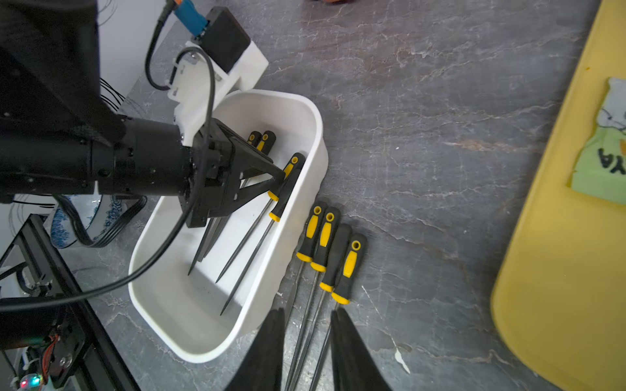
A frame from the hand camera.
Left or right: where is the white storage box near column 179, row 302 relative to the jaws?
Left.

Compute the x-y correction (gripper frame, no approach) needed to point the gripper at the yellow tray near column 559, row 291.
17.8cm right, 3.8cm down.

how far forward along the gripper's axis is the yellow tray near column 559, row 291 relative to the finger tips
4.9cm.

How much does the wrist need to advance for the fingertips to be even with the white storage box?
10.4cm.

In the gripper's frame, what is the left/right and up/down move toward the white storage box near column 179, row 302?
14.3cm left, 12.0cm down.

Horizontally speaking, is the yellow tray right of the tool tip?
Yes.

